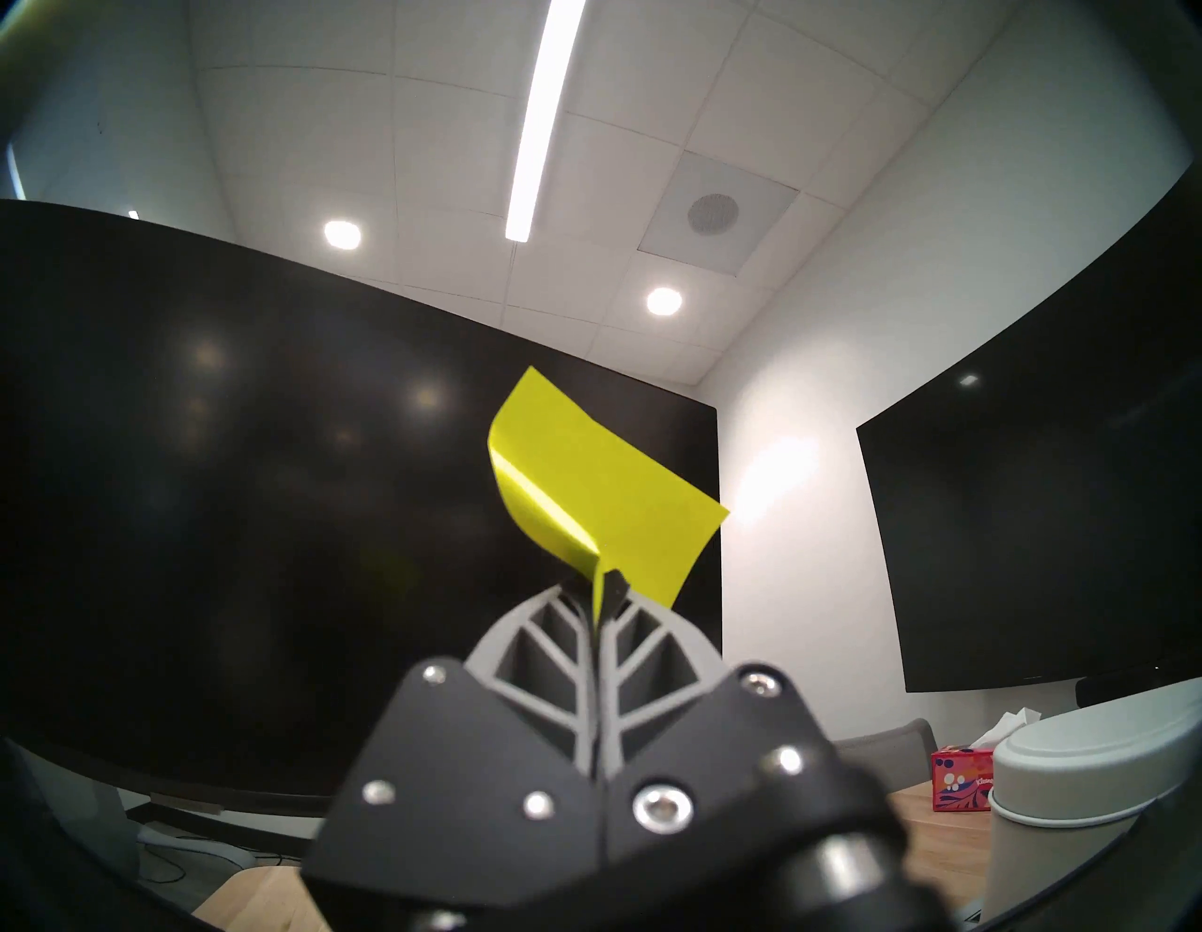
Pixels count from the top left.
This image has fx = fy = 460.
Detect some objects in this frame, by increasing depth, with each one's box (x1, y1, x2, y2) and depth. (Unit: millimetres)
- red tissue box: [932, 746, 994, 811], 708 mm
- gray mesh chair: [833, 718, 938, 792], 1021 mm

